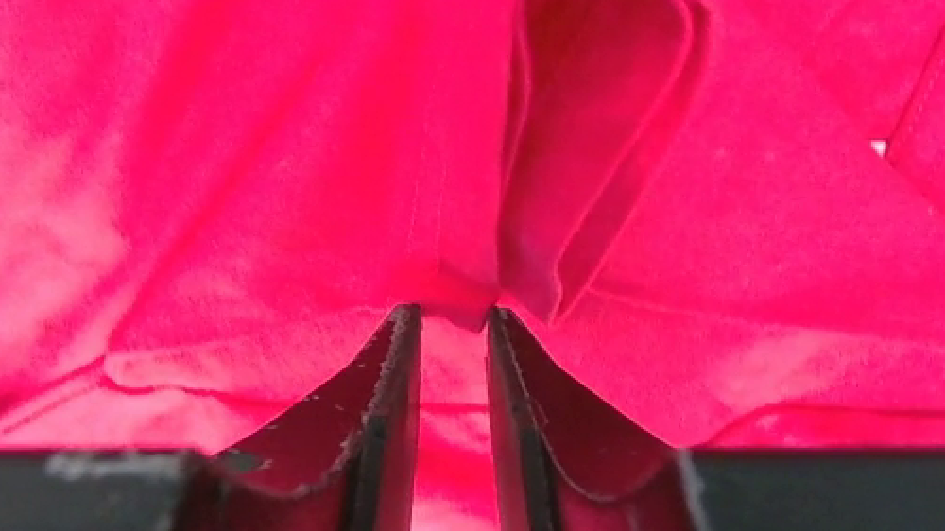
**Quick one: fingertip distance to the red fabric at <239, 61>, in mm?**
67

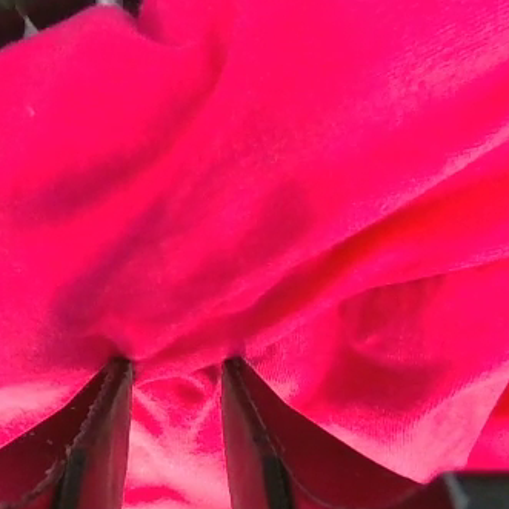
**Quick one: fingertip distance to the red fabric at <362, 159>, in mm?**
69

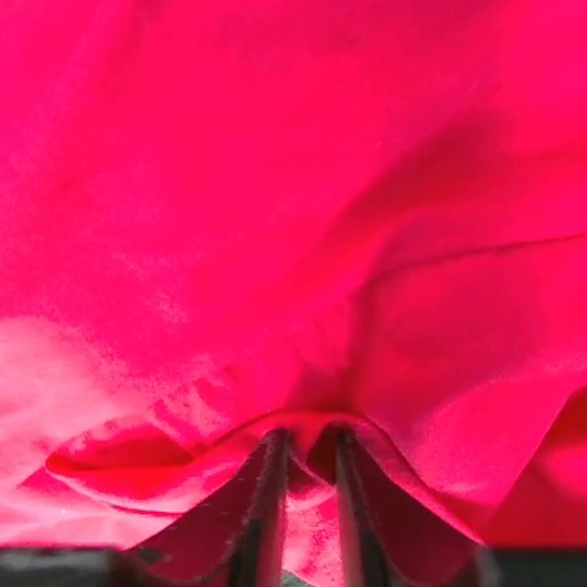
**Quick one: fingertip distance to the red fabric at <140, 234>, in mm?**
69

